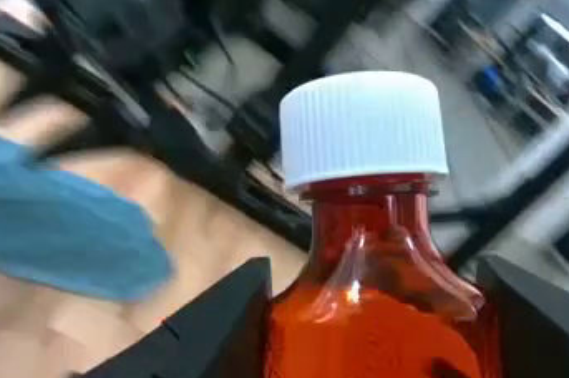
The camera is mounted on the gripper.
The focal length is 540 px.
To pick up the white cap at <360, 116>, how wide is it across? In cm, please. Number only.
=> 1.7
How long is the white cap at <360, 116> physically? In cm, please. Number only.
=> 2.8
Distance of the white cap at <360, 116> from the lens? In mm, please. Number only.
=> 89
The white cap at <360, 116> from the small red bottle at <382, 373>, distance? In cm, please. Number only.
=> 4.0
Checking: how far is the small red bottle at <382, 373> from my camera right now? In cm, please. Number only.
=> 8.1
